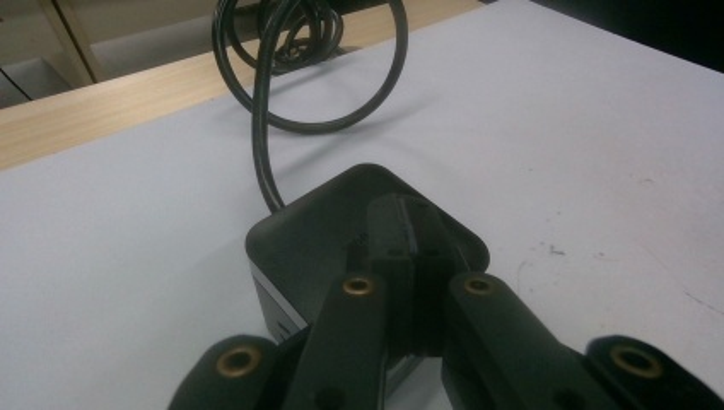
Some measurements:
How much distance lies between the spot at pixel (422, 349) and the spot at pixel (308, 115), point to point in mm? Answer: about 202 mm
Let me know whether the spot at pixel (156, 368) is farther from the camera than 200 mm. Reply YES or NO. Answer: NO
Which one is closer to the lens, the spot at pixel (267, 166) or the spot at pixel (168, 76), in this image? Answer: the spot at pixel (267, 166)
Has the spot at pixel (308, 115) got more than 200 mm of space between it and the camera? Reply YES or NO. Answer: YES
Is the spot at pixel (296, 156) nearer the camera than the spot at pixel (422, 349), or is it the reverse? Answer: the spot at pixel (422, 349)
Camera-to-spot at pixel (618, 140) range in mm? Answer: about 265 mm
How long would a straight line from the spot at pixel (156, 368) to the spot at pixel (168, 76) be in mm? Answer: about 248 mm
